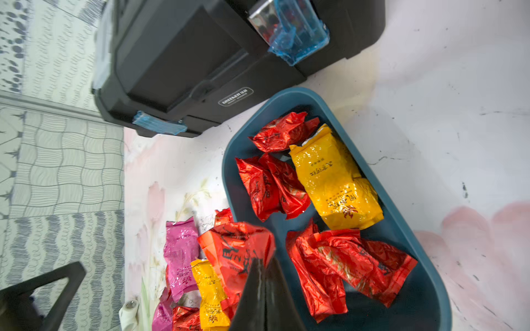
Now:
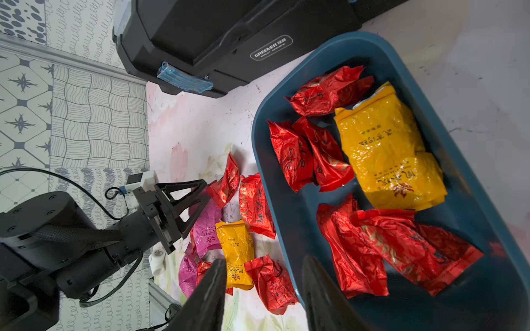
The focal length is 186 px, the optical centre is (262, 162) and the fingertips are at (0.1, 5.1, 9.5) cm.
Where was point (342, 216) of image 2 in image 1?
[305, 240]
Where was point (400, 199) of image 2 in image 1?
[349, 219]
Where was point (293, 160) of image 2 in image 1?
[259, 191]
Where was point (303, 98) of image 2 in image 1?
[264, 138]
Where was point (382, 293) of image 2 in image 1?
[342, 311]
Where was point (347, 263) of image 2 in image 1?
[312, 286]
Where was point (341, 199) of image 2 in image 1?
[305, 225]
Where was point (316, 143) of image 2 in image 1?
[278, 175]
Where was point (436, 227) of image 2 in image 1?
[381, 242]
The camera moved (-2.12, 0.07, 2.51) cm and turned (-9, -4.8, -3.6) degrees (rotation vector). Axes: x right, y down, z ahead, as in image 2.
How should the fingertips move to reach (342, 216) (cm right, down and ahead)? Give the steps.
Same point in image 1: (305, 240)
Lens distortion: small
Corrected for the turn = (305, 240) rotated by (9, 4.8, 3.6) degrees = (315, 212)
Shift in x = 315 − 342 = -27 px
Pixels from centre = 315 − 262 = 53 px
Depth = (focal length × move right − pixels from centre × move ahead) / shift = (186 × (-2.12) − 53 × 2.51) / (-27) = (-394.32 − 133.03) / (-27) = -527.35 / (-27) = 19.5 cm
Right of the camera ≈ 8.5 cm
Down from the camera ≈ 5.3 cm
From the fingertips = (right, down, depth) − fingertips = (8.5, 5.3, 19.5) − (0.1, 5.1, 9.5) = (8.4, 0.2, 10.0) cm
Between the fingers? no
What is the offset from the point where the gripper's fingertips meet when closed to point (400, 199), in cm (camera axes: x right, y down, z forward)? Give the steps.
Same point in image 1: (349, 219)
Lens distortion: small
Corrected for the turn = (349, 219) rotated by (9, 4.8, 3.6) degrees = (362, 196)
Shift in x = 362 − 400 = -38 px
Pixels from centre = 362 − 262 = 100 px
Depth = (focal length × move right − pixels from centre × move ahead) / shift = (186 × (-2.12) − 100 × 2.51) / (-38) = (-394.32 − 251) / (-38) = -645.32 / (-38) = 17.0 cm
Right of the camera ≈ 12.7 cm
Down from the camera ≈ 3.2 cm
From the fingertips = (right, down, depth) − fingertips = (12.7, 3.2, 17.0) − (0.1, 5.1, 9.5) = (12.6, -1.9, 7.5) cm
Between the fingers? no
